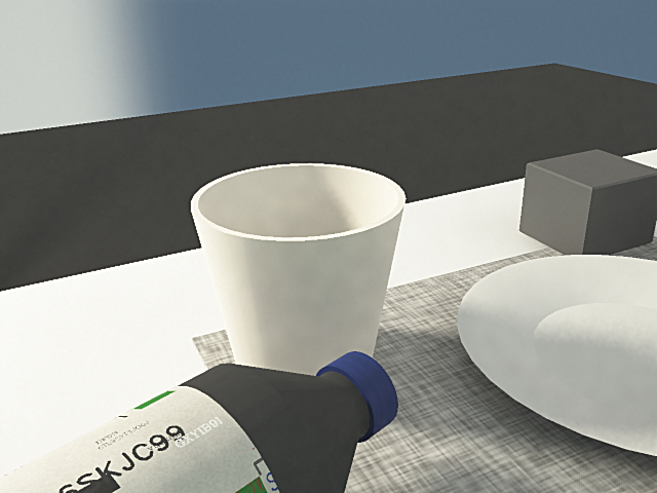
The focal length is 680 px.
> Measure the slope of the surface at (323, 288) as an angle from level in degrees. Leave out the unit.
81
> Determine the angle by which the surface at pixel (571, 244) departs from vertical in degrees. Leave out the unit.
0
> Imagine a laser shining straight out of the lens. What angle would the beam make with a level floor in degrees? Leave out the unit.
25
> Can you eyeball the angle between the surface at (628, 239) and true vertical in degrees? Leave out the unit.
0
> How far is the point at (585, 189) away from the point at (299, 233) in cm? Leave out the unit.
18.0
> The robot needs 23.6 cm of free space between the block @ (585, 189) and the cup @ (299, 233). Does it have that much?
no
